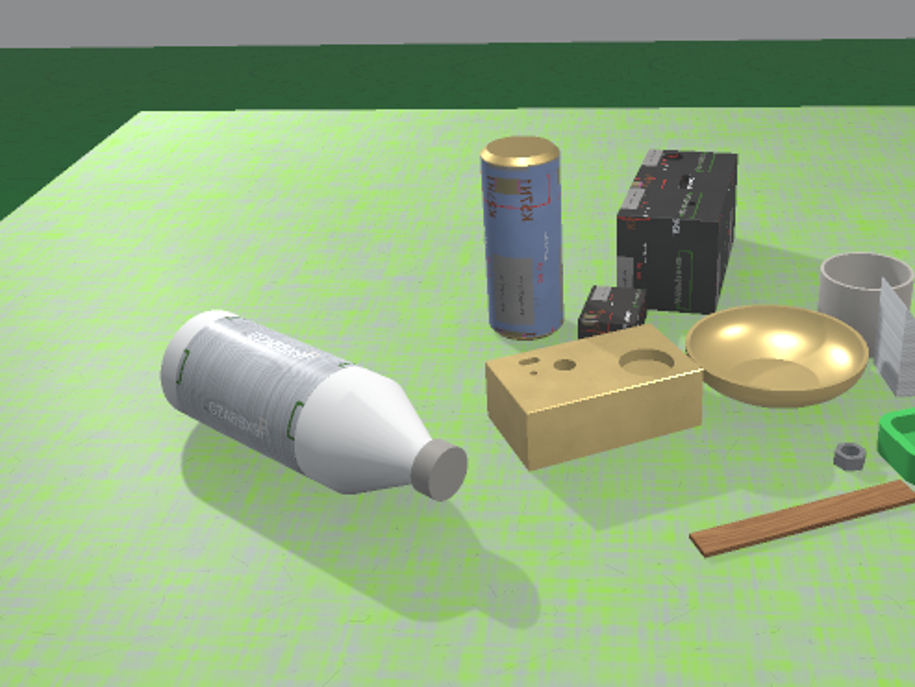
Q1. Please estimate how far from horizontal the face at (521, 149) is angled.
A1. about 1°

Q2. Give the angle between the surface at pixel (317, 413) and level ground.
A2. about 46°

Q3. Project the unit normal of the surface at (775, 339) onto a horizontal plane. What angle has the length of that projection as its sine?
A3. about 34°

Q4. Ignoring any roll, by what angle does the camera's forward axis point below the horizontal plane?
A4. about 28°

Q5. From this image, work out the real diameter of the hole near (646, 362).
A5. about 3.3 cm

